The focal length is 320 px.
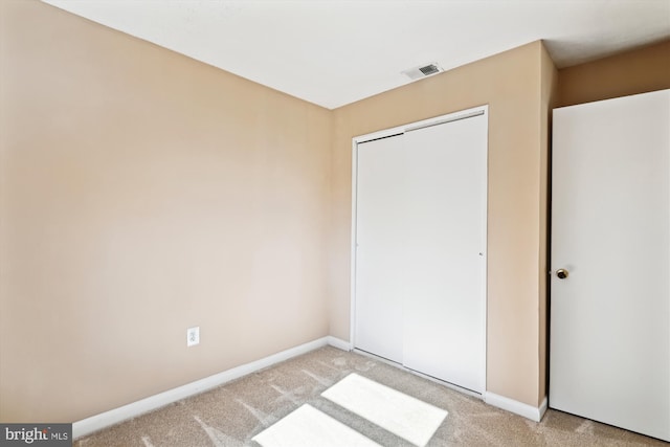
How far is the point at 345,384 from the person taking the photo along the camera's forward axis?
252 cm

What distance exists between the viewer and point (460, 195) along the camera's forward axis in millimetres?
2477

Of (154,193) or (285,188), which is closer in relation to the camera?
(154,193)

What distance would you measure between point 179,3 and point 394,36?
1270mm

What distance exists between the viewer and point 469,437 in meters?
1.92

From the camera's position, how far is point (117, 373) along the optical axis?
203cm

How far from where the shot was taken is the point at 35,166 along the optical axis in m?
1.75

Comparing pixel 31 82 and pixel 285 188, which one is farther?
pixel 285 188

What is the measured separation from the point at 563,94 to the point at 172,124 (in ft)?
9.73

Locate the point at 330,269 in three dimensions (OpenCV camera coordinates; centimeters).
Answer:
(-5, 49, 344)

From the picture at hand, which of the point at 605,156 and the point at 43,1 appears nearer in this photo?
the point at 43,1

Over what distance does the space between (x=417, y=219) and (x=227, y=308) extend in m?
1.72

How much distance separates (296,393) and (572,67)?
3.25 meters

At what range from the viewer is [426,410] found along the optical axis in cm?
218

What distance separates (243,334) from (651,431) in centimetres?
277

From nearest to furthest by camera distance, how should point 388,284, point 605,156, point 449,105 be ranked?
1. point 605,156
2. point 449,105
3. point 388,284

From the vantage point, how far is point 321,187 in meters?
3.36

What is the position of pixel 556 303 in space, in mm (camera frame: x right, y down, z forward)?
(1527, 549, 2227)

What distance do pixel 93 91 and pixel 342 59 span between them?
1.62m

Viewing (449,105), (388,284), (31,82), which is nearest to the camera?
(31,82)

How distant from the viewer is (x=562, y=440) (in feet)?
6.21

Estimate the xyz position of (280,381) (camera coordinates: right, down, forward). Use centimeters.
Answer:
(-44, 125, 256)

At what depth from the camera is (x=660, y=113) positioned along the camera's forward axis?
1.93 m
